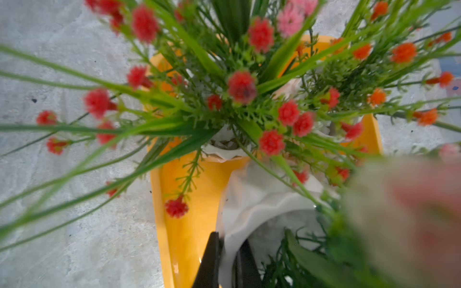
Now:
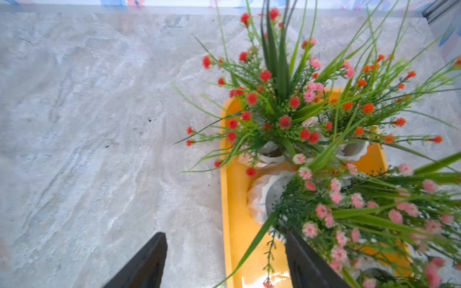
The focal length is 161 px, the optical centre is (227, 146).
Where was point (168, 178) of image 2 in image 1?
[82, 191]
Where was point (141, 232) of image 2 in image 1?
[45, 279]
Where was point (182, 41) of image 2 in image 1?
out of view
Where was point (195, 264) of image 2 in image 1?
out of view
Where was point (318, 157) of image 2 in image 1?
moved
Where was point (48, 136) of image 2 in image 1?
out of view
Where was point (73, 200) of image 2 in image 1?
out of view
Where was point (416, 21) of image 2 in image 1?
out of view
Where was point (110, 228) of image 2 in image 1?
out of view
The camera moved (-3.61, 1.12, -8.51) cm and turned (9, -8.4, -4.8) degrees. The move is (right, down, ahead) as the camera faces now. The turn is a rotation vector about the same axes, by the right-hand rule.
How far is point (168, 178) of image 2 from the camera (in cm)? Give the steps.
Match in image 1: (82, 191)
Lens distortion: small
Without the rotation = (82, 191) rotated by (-9, 8.4, 4.8) degrees = (111, 202)
Shift in x = 111 − 168 = -57 px
Pixels from centre = 111 − 227 = -116 px
Depth = (focal length × move right − pixels from centre × move ahead) / shift = (161 × (-3.61) − (-116) × (-8.51)) / (-57) = (-581.21 − 987.16) / (-57) = -1568.37 / (-57) = 27.5 cm
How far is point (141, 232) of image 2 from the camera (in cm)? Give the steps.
Match in image 1: (45, 279)
Lens distortion: small, but non-square pixels can throw off triangulation
Estimated depth ≈ 25.4 cm
